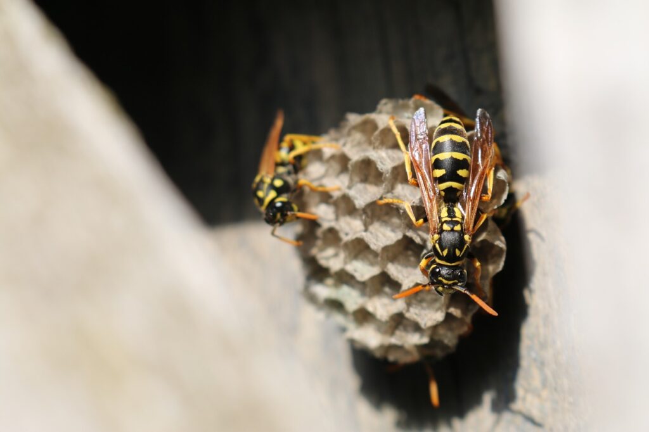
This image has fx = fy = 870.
Between the nest comb at (383, 241) and the wasp at (450, 197), the distance is 0.3 in.
The width across the nest comb works out to 0.9 in.
Along the camera's viewing axis, the nest comb is 3.1 in out.
From the viewpoint of this photo, the wasp at (450, 197) is 3.0 in away.
